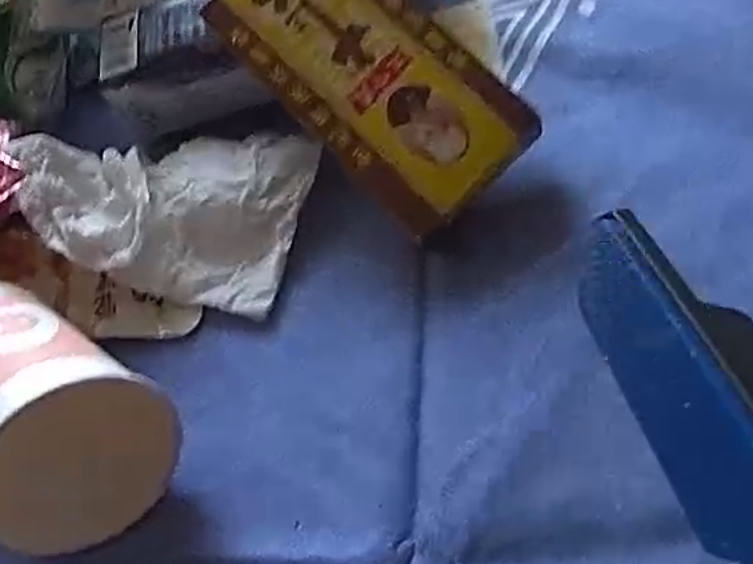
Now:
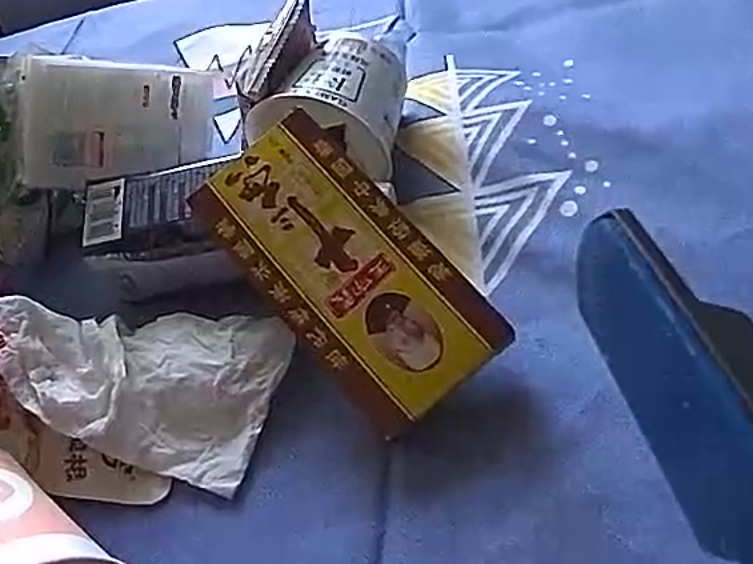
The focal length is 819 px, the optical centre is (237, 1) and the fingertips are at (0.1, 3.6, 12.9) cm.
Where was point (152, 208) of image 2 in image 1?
[167, 33]
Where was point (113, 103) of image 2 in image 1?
out of view
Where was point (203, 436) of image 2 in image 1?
[232, 257]
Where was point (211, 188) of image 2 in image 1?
out of view
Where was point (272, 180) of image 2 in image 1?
out of view
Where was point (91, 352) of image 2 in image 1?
[113, 181]
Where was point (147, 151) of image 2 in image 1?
out of view
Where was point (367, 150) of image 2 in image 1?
out of view
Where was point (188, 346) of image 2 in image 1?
[212, 166]
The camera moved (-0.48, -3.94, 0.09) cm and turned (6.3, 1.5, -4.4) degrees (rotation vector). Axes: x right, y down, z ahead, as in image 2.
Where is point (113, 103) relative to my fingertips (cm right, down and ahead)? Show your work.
Same point in image 1: out of view, so can't triangulate
Depth by eye ≈ 37.7 cm
Right of the camera = (x − centre x) × depth / focal length = (113 − 237) × 37.7 / 819 = -5.7 cm
Down from the camera = (y − centre y) × depth / focal length = (103 − 1) × 37.7 / 819 = 4.7 cm
From the fingertips = (right, down, depth) − fingertips = (-5.7, 4.7, 37.7) − (0.1, 3.6, 12.9) = (-5.8, 1.1, 24.8) cm
Would closing now pinch that exact spot? no
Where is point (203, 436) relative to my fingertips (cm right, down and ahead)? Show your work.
Same point in image 1: (232, 257)
Lens distortion: too large to triangulate
Depth by eye ≈ 27.9 cm
Right of the camera ≈ -1.3 cm
Down from the camera ≈ 16.5 cm
From the fingertips = (right, down, depth) − fingertips = (-1.3, 16.5, 27.9) − (0.1, 3.6, 12.9) = (-1.4, 12.9, 15.0) cm
Would closing now pinch that exact spot? no
